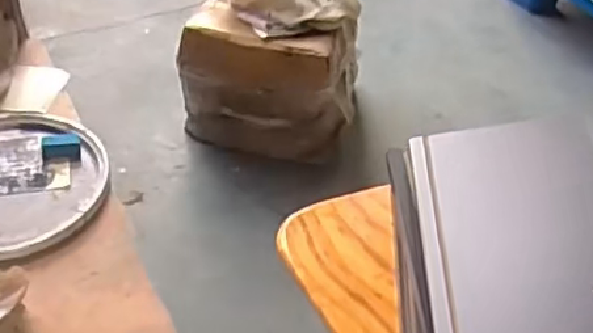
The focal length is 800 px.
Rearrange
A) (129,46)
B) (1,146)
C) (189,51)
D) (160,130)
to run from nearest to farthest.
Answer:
(1,146) < (189,51) < (160,130) < (129,46)

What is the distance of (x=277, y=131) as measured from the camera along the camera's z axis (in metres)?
1.45

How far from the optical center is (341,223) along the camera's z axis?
29.08 inches

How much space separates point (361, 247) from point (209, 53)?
0.72 metres

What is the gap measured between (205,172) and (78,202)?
35.3cm

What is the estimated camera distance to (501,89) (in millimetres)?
1666

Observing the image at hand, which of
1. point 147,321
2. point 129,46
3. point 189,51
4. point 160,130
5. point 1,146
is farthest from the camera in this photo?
point 129,46

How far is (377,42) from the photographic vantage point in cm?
180.5

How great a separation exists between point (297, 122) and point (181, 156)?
230 mm

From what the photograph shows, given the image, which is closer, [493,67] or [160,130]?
[160,130]

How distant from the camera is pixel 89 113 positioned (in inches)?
60.33

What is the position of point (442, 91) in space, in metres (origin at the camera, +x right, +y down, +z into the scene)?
(0.304, -0.157, 1.659)

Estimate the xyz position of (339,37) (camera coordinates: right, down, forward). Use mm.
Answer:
(75, -229, 1402)

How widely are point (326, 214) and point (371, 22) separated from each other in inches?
46.53

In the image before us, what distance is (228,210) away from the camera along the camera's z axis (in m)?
1.42

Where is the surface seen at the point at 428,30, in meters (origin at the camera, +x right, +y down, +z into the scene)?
(0.307, -0.317, 1.853)

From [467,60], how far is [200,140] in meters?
0.64

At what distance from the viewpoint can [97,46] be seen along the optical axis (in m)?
1.69

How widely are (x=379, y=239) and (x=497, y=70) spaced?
3.587 feet

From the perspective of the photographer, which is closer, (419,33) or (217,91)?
(217,91)

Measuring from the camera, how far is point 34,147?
1.22 meters

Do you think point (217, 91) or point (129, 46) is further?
point (129, 46)

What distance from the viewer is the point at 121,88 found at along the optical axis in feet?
5.18
